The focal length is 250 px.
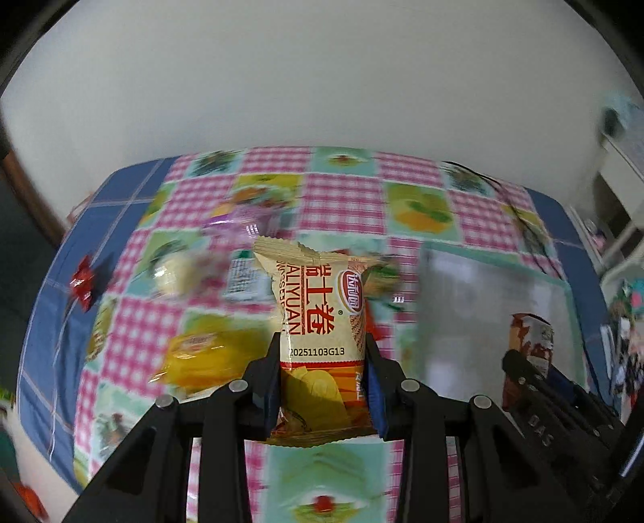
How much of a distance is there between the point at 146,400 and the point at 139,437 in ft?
0.691

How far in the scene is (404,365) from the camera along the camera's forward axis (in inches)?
8.88

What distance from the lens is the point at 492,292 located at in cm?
27.0

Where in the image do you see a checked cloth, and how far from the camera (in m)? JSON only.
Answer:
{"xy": [342, 193], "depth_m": 0.351}

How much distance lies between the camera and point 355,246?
0.991 ft

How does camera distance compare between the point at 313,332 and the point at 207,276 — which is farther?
the point at 207,276

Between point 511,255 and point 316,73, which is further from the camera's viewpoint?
point 316,73

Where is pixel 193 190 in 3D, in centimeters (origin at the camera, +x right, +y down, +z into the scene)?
(-21.3, -14.3, 35.7)

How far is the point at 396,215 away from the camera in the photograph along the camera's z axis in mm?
333

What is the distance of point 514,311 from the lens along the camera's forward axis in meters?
0.255

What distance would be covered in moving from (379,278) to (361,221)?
0.089 metres

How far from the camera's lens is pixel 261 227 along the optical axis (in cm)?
28.7

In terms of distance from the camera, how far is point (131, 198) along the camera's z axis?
0.360 m

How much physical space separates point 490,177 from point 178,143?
2.325ft

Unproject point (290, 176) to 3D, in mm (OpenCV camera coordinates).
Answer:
(-48, -161, 371)

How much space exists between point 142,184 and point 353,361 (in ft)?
1.712

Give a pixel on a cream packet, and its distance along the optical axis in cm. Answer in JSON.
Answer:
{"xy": [318, 306], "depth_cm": 9.4}

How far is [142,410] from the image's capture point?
0.181 m

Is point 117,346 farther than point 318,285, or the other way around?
point 117,346
